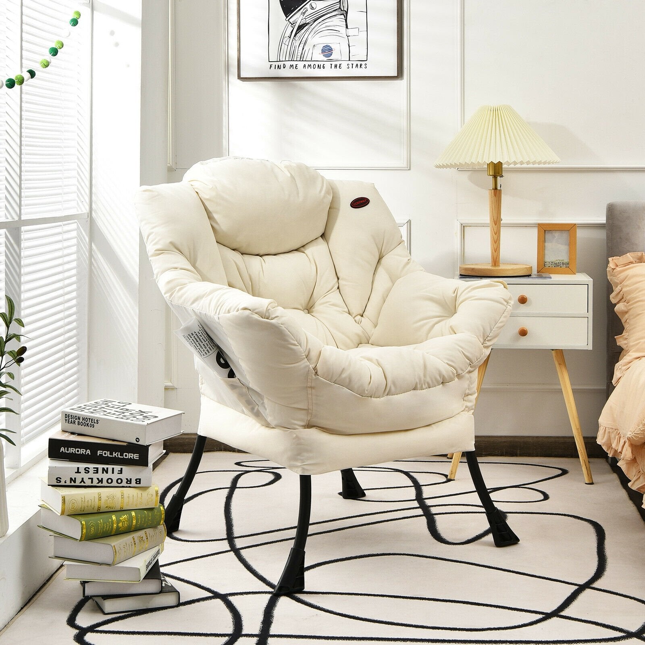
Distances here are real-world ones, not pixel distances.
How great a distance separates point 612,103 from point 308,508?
1.92 metres

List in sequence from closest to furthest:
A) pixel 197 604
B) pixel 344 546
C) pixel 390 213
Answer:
1. pixel 197 604
2. pixel 344 546
3. pixel 390 213

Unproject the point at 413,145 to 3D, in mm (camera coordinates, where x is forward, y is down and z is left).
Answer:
(2641, -672, -344)

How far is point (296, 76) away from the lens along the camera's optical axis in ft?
8.59

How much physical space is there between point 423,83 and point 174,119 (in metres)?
0.95

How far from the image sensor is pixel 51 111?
208cm

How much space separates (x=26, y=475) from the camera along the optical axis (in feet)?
6.09

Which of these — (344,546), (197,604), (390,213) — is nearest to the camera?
(197,604)

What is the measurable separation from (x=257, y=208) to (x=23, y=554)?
1051 millimetres

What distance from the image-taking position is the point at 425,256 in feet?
8.80

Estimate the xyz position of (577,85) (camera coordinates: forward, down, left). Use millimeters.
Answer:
(2568, -875, -944)

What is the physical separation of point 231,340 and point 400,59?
62.4 inches

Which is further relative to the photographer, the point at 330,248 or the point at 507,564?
the point at 330,248

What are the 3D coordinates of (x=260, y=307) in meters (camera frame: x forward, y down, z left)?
(1.43, -0.03, 0.13)

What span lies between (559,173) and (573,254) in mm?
319

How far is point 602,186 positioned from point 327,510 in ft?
5.16

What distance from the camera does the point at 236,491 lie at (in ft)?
7.36

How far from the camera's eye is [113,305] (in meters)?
2.38

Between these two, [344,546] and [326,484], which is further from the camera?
[326,484]

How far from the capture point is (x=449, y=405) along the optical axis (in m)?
1.74

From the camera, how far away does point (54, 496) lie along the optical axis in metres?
1.48

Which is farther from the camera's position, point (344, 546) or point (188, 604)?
point (344, 546)

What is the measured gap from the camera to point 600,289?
8.66ft
